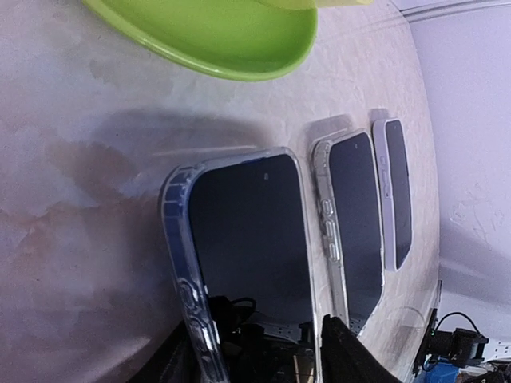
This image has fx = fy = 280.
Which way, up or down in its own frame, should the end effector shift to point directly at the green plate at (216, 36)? Up
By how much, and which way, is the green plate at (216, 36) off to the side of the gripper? 0.7 inches to the left
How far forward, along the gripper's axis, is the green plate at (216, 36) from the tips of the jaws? About 2.3 inches
